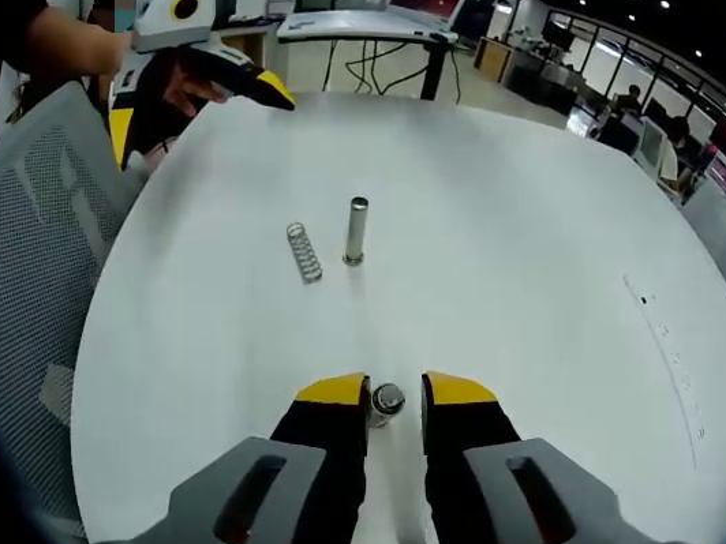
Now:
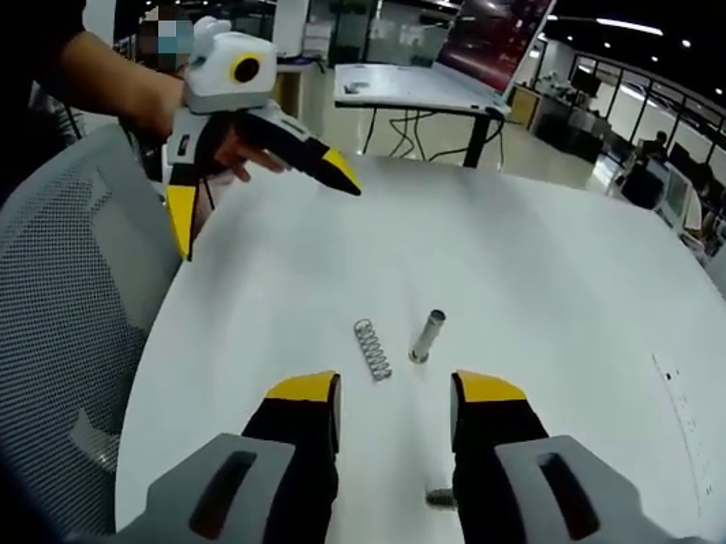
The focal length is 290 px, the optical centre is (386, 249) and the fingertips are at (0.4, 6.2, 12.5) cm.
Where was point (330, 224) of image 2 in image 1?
[276, 148]
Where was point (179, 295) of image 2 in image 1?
[132, 228]
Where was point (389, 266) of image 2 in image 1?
[330, 180]
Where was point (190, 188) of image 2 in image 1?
[128, 110]
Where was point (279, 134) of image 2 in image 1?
[218, 63]
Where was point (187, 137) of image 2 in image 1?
[132, 72]
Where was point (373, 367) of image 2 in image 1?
[305, 270]
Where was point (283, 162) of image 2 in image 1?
[224, 91]
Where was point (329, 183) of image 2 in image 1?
[264, 101]
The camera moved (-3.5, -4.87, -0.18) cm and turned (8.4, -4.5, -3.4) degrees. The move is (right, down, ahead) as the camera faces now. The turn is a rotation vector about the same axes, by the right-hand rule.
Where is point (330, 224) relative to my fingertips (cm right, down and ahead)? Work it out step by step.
Same point in image 1: (276, 148)
Lens distortion: too large to triangulate
Estimated depth ≈ 34.8 cm
Right of the camera = (x - centre x) · depth / focal length = (330 - 386) · 34.8 / 290 = -6.7 cm
Down from the camera = (y - centre y) · depth / focal length = (224 - 249) · 34.8 / 290 = -3.0 cm
Offset = (right, down, depth) - fingertips = (-6.7, -3.0, 34.8) - (0.4, 6.2, 12.5) = (-7.1, -9.2, 22.3) cm
Would closing now pinch that exact spot? no
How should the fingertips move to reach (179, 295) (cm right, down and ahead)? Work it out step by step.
Same point in image 1: (132, 228)
Lens distortion: too large to triangulate
Estimated depth ≈ 22.8 cm
Right of the camera ≈ -20.3 cm
Down from the camera ≈ 4.5 cm
Offset = (right, down, depth) - fingertips = (-20.3, 4.5, 22.8) - (0.4, 6.2, 12.5) = (-20.7, -1.7, 10.3) cm
Would closing now pinch that exact spot? no
